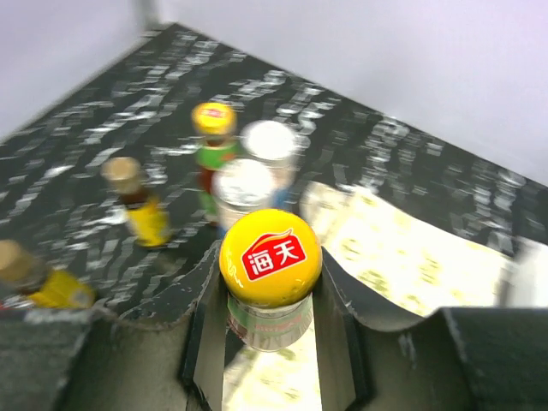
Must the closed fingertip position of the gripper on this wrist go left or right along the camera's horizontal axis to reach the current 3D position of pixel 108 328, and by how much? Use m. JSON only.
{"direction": "left", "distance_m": 0.019}

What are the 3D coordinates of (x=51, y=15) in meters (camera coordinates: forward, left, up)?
(0.550, 0.374, 0.320)

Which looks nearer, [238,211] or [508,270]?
[238,211]

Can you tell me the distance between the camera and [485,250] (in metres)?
0.446

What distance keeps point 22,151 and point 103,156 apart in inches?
4.69

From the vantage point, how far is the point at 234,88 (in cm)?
61.4

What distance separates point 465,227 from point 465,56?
0.248m

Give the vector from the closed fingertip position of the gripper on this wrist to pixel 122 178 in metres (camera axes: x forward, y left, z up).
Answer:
(0.168, 0.146, 0.048)

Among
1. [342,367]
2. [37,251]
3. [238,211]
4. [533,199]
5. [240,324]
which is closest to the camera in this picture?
[342,367]

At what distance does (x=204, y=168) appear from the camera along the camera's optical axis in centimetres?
36.4

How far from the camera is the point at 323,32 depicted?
21.91 inches

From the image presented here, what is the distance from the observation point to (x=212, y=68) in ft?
2.095

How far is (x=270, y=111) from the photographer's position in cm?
59.1

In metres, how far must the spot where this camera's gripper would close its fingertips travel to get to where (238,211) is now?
0.178

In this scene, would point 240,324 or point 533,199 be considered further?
point 533,199

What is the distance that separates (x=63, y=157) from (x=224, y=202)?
337 millimetres

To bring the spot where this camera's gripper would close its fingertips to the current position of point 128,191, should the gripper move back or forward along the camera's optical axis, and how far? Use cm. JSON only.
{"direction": "forward", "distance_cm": 18.5}

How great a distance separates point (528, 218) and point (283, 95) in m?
0.453

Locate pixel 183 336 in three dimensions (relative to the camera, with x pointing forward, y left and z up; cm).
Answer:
(6.2, 1.7, -2.4)

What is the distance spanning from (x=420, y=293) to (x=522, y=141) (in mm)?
319

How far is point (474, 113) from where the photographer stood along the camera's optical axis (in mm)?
530

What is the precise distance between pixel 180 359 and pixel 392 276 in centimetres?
40.2

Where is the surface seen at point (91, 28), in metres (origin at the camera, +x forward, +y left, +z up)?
(0.619, 0.348, 0.337)

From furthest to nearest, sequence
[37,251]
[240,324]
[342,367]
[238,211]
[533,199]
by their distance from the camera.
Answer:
1. [533,199]
2. [37,251]
3. [238,211]
4. [240,324]
5. [342,367]

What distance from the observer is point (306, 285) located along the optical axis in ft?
0.336

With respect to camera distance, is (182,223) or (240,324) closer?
(240,324)

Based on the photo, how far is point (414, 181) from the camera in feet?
1.767
